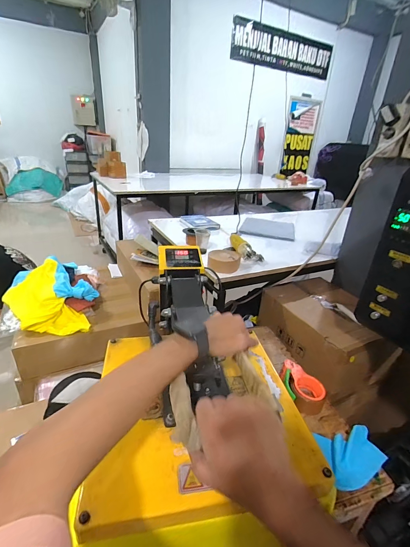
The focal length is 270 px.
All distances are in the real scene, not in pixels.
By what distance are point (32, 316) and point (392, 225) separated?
118.8 centimetres

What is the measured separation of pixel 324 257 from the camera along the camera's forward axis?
3.998 ft

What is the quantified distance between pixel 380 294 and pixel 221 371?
44.0 centimetres

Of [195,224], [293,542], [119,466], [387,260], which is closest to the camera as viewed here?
[293,542]

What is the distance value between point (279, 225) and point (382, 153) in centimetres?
75.4

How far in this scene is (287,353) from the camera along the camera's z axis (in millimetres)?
939

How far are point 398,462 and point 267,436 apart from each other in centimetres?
95.9

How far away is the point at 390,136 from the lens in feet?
2.980

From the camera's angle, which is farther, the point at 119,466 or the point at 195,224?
the point at 195,224

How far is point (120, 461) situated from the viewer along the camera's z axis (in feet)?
1.397

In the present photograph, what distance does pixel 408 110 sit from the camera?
2.803 ft

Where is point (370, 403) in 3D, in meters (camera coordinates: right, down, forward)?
(0.612, 0.481, 1.010)

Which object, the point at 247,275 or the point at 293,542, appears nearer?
the point at 293,542

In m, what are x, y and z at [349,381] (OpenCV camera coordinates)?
(0.505, 0.378, 0.955)

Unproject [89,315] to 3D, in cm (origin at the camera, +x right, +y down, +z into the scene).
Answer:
(-49.0, 17.9, 116.3)

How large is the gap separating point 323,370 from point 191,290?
1.889 ft

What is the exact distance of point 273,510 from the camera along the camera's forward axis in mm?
261

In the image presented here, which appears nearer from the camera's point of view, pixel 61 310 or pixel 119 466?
pixel 119 466

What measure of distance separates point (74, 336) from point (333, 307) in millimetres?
996

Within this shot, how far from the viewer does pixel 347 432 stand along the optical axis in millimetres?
700

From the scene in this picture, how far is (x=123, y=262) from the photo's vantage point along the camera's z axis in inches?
57.61

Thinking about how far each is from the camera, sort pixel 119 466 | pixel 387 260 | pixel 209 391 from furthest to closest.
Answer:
pixel 387 260 > pixel 209 391 > pixel 119 466

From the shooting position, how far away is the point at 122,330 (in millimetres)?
1085
